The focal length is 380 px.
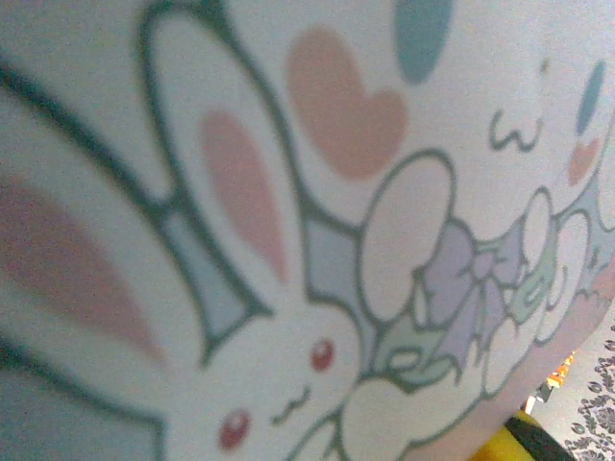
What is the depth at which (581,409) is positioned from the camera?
1.647 ft

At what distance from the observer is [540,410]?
1.737ft

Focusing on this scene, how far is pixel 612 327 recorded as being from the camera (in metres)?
0.505

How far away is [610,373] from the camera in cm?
49.4

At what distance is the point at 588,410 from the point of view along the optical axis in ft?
1.633

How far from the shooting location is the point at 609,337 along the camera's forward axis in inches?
19.88

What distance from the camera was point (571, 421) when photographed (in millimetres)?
505
